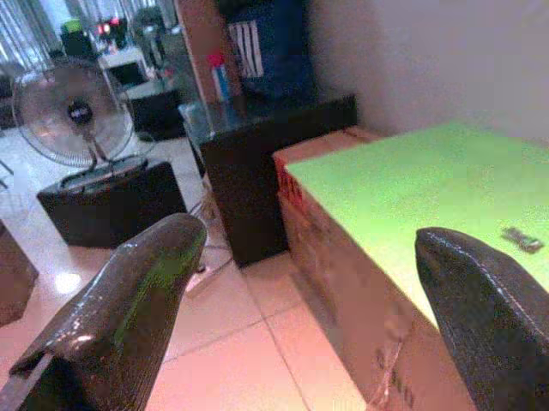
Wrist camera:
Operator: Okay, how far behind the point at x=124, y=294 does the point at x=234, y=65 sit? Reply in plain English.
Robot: Just about 1142 mm.
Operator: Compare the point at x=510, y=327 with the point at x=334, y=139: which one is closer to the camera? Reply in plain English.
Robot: The point at x=510, y=327 is closer.
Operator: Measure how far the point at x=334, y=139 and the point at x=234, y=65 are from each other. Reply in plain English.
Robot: Approximately 471 mm.
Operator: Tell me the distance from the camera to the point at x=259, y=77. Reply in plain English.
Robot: Approximately 1151 mm.
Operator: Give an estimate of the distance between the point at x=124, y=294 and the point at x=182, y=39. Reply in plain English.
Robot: Approximately 1393 mm.
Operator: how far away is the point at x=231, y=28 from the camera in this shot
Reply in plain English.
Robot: Roughly 1123 mm from the viewpoint.
